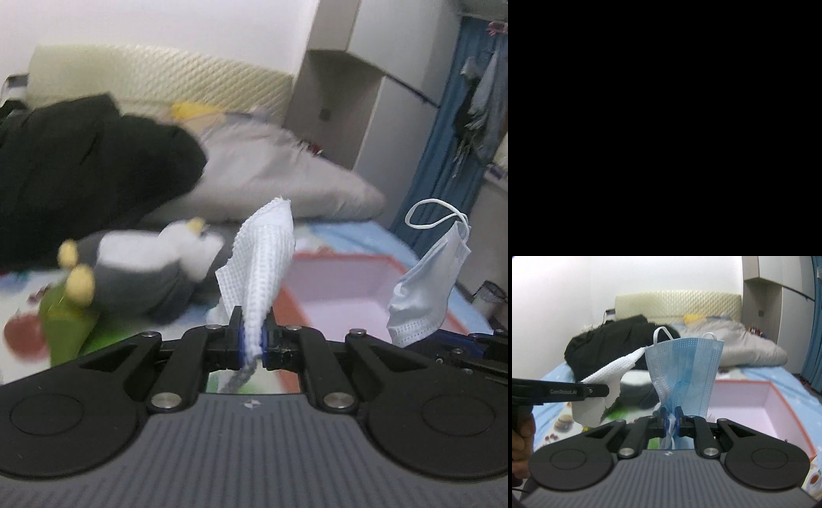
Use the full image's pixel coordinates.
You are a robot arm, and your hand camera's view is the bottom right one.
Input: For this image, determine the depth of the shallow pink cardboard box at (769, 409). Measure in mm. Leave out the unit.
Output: 421
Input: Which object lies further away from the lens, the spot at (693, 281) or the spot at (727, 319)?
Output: spot at (693, 281)
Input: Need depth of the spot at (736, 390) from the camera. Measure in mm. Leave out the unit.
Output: 469
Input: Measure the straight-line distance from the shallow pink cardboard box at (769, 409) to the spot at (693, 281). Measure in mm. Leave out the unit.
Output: 1885
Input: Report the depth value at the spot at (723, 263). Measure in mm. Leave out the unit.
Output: 1467
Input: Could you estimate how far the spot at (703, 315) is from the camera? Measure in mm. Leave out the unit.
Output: 1636
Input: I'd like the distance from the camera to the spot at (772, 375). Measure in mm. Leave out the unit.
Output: 684
